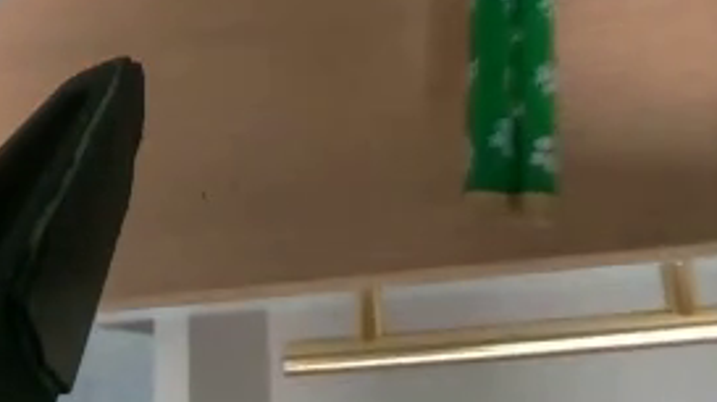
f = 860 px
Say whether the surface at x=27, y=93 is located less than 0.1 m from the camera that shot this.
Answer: No.
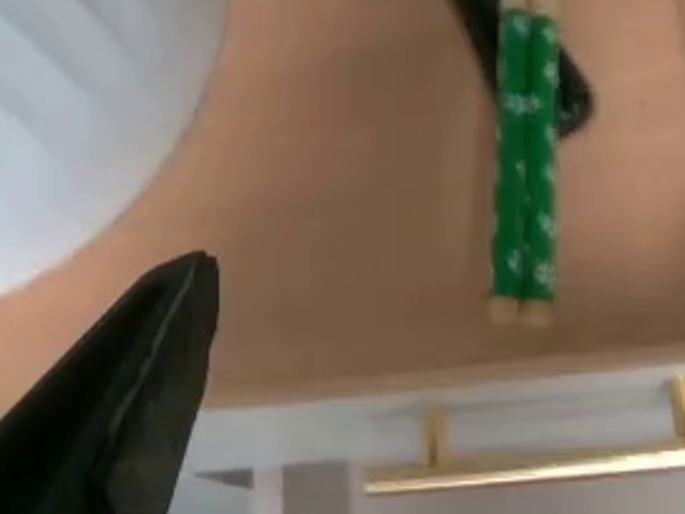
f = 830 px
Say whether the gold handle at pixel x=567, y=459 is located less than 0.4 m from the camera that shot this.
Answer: Yes.
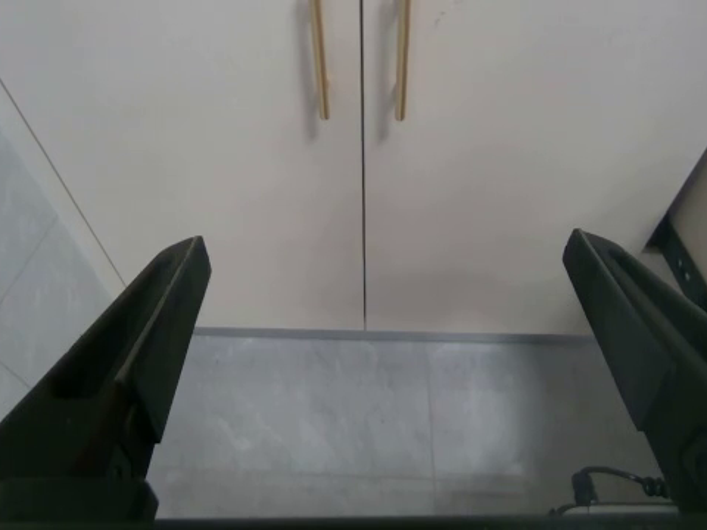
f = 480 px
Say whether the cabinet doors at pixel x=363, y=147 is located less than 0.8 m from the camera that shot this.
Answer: Yes.
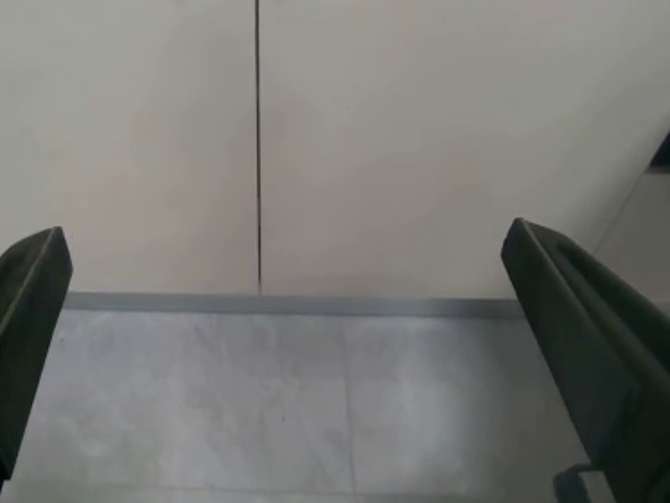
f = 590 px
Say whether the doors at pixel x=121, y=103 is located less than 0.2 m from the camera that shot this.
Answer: No.
